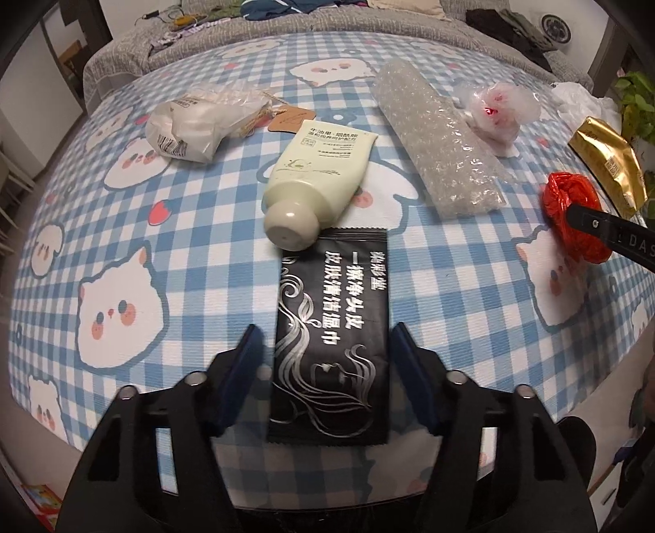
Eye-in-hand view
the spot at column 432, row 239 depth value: 14.6 centimeters
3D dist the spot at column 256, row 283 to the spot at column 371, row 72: 27.4 centimeters
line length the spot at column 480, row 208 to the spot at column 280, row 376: 16.0 centimeters
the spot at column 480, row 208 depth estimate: 14.5 centimeters
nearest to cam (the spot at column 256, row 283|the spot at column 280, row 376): the spot at column 280, row 376
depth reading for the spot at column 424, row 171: 14.8 centimeters
